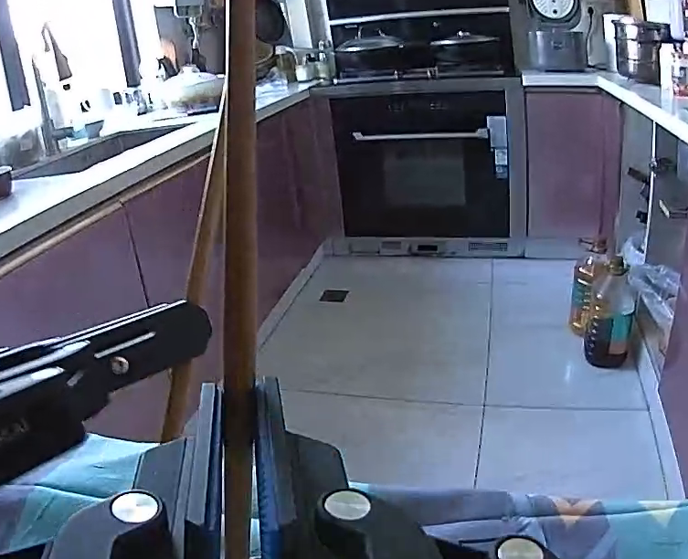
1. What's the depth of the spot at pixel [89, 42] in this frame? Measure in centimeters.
196.0
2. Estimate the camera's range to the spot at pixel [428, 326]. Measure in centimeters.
200.9
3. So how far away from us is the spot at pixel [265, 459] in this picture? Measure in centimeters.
9.0
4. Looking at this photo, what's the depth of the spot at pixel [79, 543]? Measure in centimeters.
6.3
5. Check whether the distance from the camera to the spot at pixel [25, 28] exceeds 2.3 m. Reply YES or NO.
NO.
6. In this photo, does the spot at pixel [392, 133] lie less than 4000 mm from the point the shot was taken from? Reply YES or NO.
YES.
